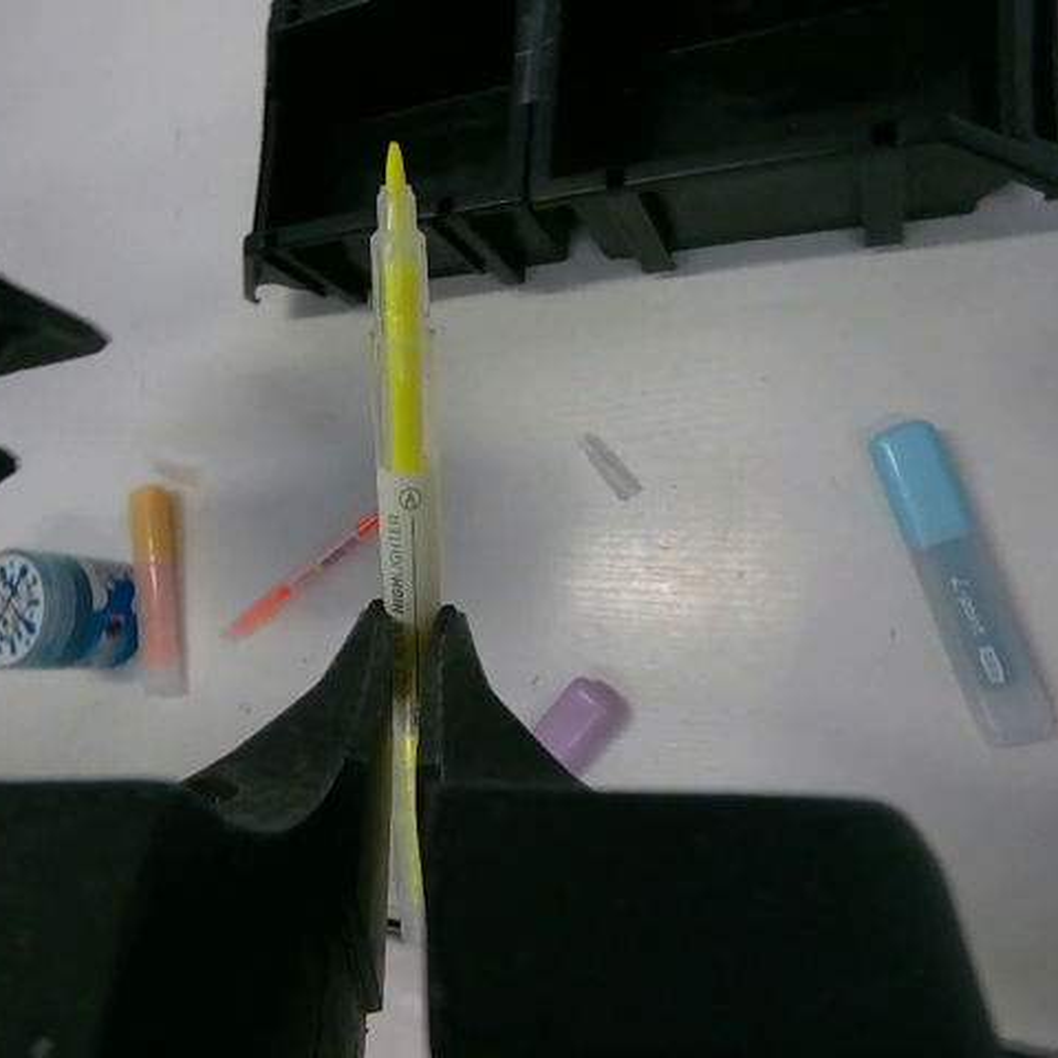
Which of the yellow pen at (x=408, y=446) and the light blue marker at (x=966, y=594) is the camera farther from? -> the light blue marker
What's the biggest dimension of the light blue marker at (x=966, y=594)? -> 11.8 cm
